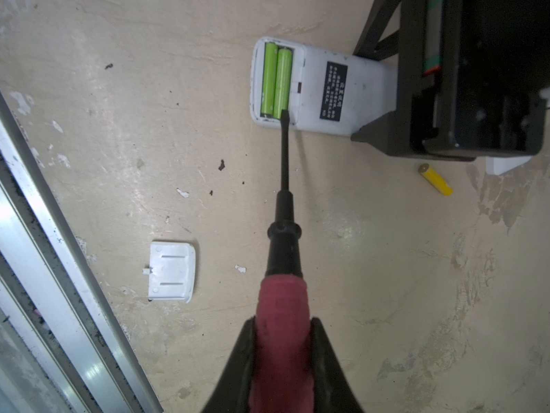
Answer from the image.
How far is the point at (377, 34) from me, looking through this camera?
Maybe 6.0 inches.
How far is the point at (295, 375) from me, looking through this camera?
Maybe 2.9 inches.
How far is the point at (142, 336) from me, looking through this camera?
Maybe 8.2 inches.
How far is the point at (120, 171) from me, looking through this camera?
Maybe 6.7 inches.
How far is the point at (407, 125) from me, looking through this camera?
Maybe 4.2 inches.
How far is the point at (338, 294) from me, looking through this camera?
Maybe 9.7 inches.
